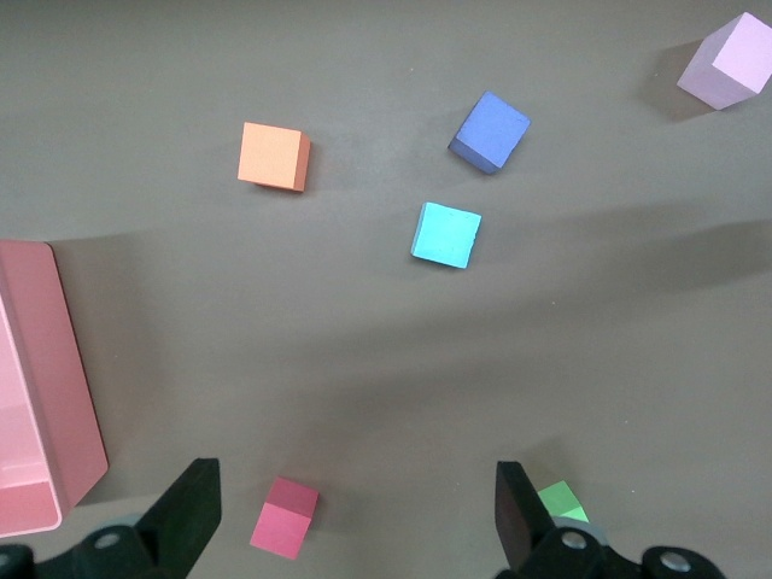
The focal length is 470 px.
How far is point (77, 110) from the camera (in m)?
0.534
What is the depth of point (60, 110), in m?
0.534
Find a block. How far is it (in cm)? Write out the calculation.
Pixel: (495, 127)
Endpoints: (466, 118), (513, 149)
Size in the image = √((513 - 466)² + (149 - 118)²) = 56 px
Real size ≈ 5.9 cm
Depth = focal length · real size / size in the image = 470 · 5.9 / 56 = 49.5 cm
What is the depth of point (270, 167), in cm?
48.6
